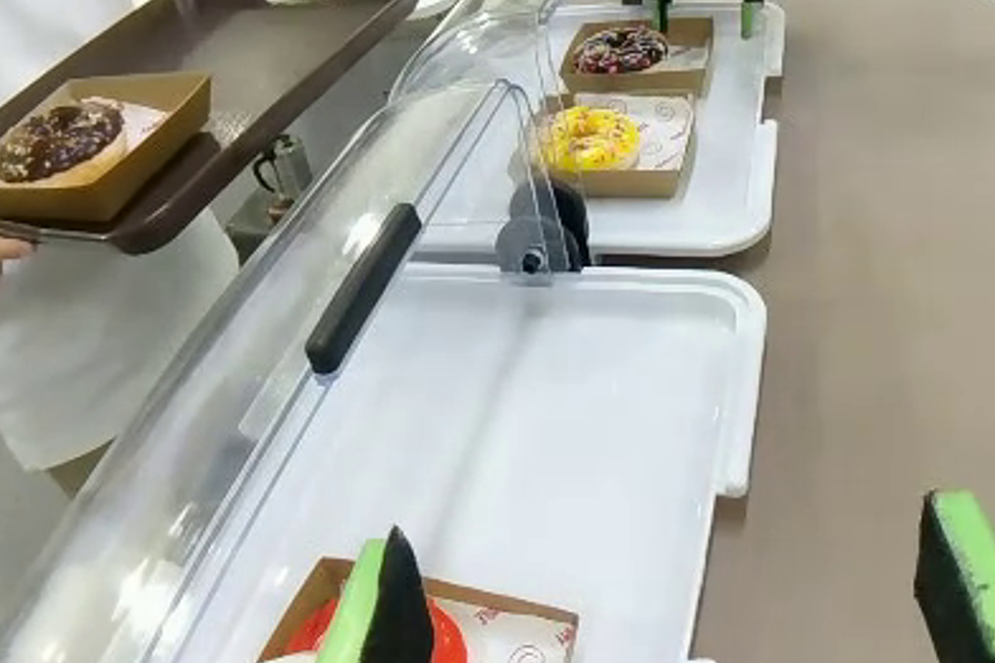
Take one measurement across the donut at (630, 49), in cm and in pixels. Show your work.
True size: about 8.6 cm
Edge pixels: (579, 49), (668, 49)
Apparent size = 668 - 579 = 89 px
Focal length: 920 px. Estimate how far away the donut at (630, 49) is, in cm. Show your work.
Depth = focal length * true size / apparent size = 920 * 8.6 / 89 = 88.9 cm
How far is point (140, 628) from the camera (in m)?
0.275
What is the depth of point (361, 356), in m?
0.608
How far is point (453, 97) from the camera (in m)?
0.496
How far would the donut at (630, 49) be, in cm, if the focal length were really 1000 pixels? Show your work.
Depth = focal length * true size / apparent size = 1000 * 8.6 / 89 = 96.6 cm
